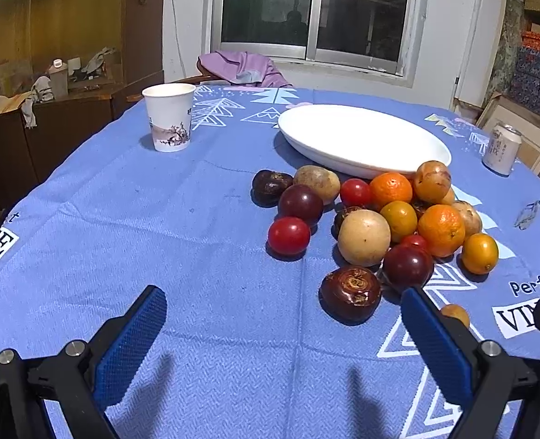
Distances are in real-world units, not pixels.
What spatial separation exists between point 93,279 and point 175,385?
108 mm

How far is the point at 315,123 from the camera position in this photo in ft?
1.475

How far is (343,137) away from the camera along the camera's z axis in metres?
0.428

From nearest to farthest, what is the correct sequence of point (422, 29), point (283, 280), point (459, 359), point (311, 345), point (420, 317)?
point (459, 359), point (420, 317), point (311, 345), point (283, 280), point (422, 29)

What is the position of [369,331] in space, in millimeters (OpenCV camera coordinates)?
(67, 77, 175)

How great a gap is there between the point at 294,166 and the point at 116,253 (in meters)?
0.230

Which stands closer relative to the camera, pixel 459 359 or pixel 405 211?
pixel 459 359

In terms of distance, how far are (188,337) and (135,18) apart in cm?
132.3

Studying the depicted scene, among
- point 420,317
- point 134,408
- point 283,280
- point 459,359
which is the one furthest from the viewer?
point 283,280

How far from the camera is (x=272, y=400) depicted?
13.5cm

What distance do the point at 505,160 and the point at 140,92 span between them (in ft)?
4.428

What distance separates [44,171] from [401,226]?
1.541 meters

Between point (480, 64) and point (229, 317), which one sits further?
point (480, 64)

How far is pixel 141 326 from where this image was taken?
8.7 centimetres

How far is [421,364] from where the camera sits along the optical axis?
0.150 m

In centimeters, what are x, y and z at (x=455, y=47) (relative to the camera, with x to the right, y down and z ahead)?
(103.9, -96.3, 113.4)

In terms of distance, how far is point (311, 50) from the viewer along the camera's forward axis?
1.368m

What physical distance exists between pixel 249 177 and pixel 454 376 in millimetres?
288

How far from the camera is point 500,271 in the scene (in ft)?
0.704

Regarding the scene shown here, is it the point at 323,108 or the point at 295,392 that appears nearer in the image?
the point at 295,392

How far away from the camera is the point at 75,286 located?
17.9 centimetres

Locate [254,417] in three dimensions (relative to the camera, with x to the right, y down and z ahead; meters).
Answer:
(-0.009, 0.106, 0.126)

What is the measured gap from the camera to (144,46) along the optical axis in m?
1.083
